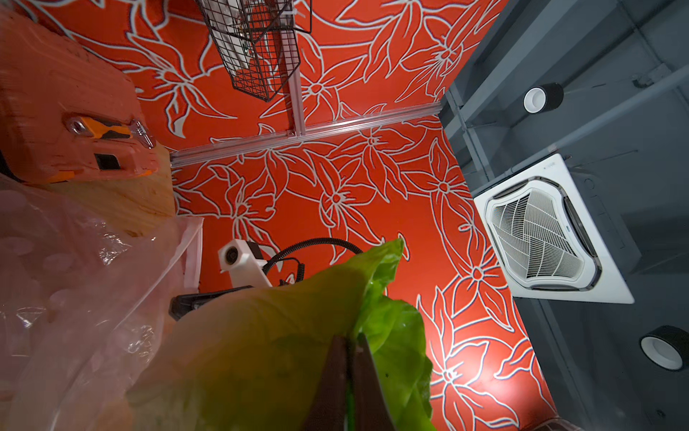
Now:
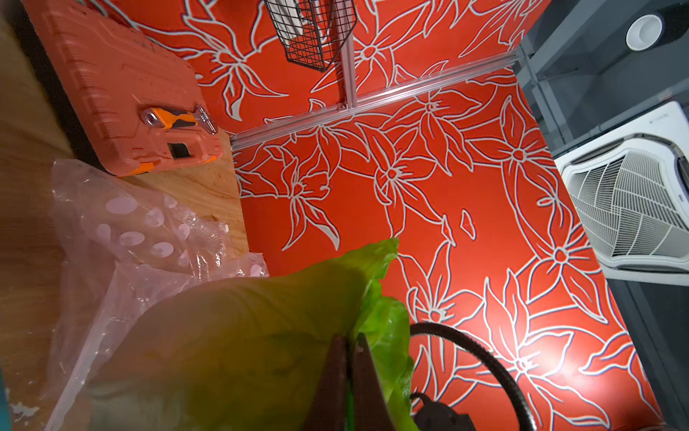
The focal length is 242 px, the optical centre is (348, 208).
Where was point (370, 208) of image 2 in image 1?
[315, 230]
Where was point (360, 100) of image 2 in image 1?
[309, 129]
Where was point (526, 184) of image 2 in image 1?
[450, 212]
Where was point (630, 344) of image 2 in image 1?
[530, 348]
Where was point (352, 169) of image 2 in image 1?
[299, 192]
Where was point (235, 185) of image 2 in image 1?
[171, 203]
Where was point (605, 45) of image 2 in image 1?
[514, 105]
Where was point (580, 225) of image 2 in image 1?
[491, 248]
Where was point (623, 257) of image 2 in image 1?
[534, 278]
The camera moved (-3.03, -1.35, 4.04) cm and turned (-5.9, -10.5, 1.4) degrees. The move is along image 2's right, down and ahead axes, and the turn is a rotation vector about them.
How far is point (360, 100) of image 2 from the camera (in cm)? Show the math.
In image 1: (309, 129)
Lens distortion: small
Corrected for the turn = (309, 129) rotated by (5.9, 10.5, -1.4) degrees = (351, 102)
Parallax in x = 351 - 360 = -9 px, too small to triangulate
Depth by eye ≈ 77.2 cm
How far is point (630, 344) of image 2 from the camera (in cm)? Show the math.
In image 1: (530, 348)
Lens distortion: small, but non-square pixels can throw off triangulation
Depth by eye ≈ 62.5 cm
